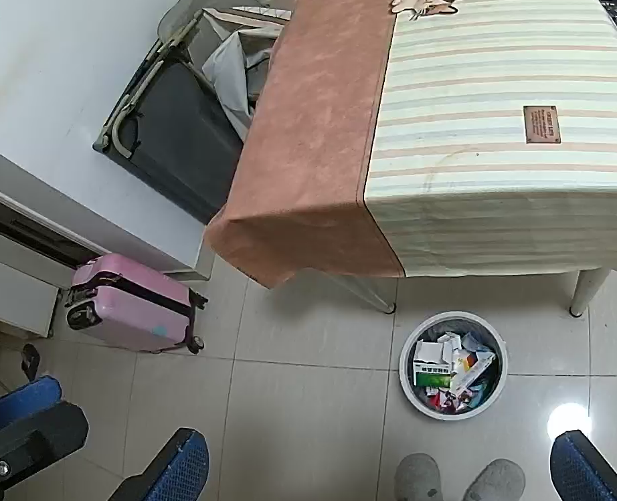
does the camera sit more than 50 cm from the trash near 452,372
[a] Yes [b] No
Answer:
a
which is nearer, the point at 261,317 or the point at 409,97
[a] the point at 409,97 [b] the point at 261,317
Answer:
a
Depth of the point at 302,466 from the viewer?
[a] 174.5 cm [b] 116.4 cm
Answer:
b
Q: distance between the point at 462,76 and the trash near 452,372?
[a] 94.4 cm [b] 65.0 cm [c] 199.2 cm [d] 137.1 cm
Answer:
b
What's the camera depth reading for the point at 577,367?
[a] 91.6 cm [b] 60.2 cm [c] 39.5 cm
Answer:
a
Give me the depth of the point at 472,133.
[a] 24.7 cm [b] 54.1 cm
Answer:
b
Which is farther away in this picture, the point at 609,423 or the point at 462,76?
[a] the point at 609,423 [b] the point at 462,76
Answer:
a
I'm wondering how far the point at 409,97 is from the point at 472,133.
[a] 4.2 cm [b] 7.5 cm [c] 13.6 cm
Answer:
c
